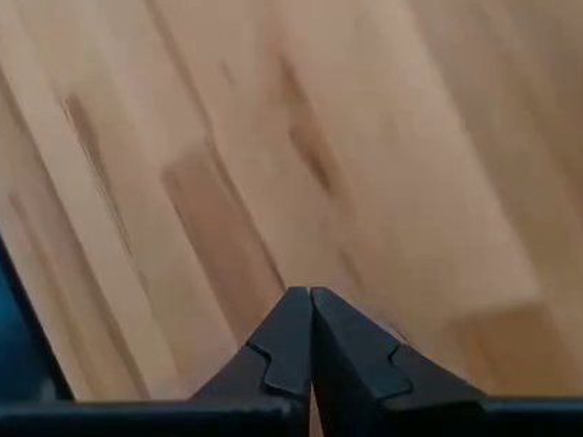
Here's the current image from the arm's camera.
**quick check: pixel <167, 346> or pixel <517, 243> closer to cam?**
pixel <517, 243>

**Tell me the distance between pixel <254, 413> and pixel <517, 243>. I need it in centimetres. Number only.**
13.3

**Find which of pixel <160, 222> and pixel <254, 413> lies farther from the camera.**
pixel <160, 222>

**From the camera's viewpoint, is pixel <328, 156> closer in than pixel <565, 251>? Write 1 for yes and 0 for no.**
0

